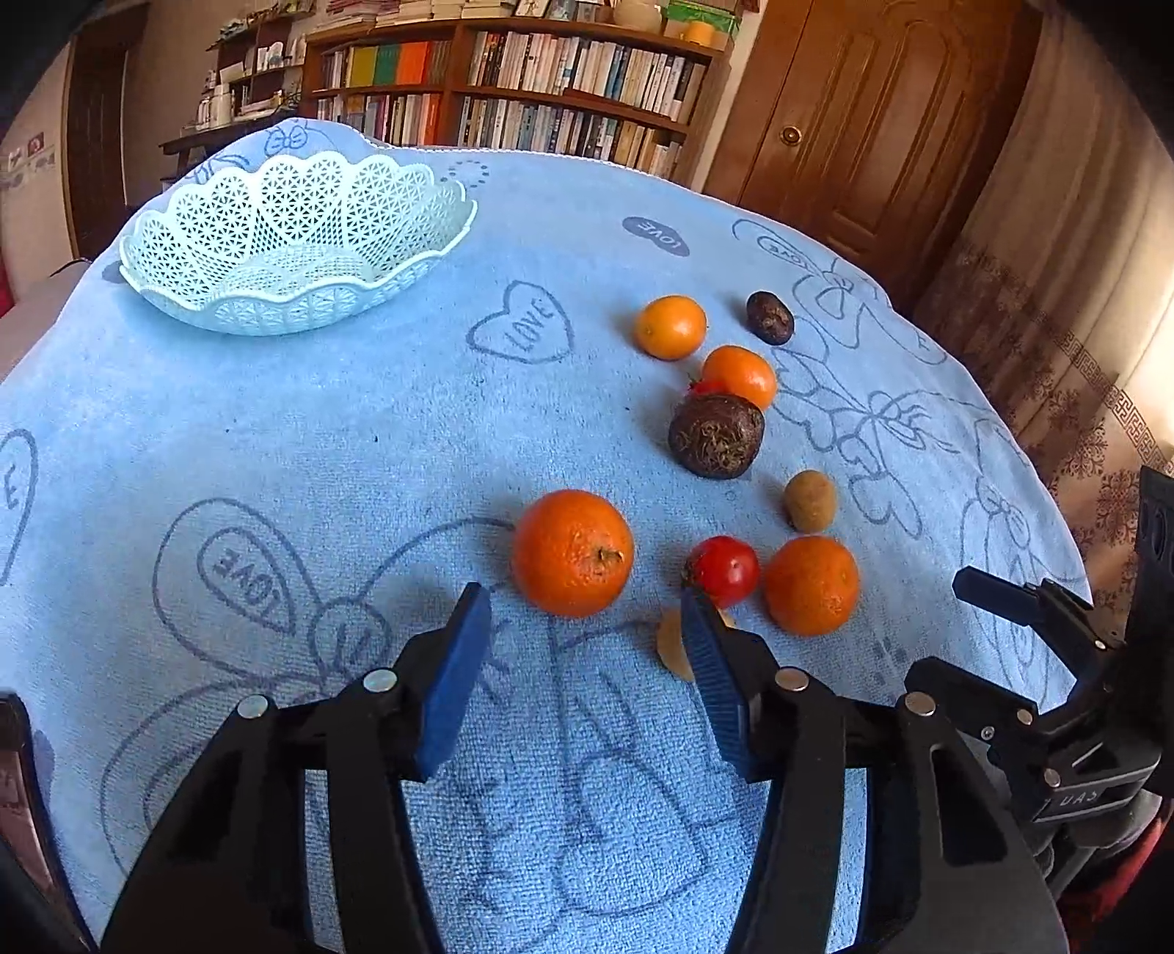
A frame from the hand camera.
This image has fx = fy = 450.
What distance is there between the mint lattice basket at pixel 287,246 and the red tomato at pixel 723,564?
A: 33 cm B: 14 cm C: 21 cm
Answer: A
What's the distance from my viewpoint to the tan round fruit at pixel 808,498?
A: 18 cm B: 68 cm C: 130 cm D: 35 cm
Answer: A
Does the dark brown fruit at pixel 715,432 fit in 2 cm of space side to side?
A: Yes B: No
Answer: B
